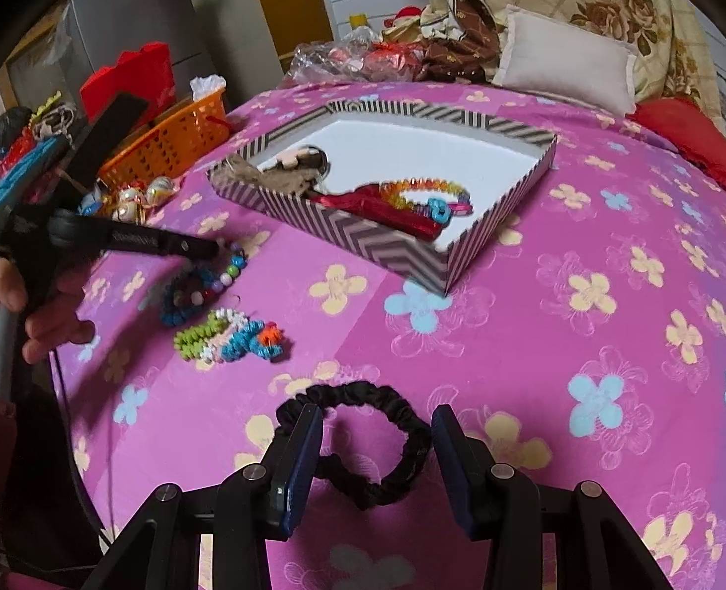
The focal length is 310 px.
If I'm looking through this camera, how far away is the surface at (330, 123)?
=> about 0.426 m
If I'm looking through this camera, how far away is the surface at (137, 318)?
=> about 0.235 m
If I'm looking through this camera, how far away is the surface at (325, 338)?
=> about 0.175 m
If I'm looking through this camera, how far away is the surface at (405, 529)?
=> about 0.101 m
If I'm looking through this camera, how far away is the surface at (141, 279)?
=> about 0.278 m
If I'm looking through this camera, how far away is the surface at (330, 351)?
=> about 0.168 m
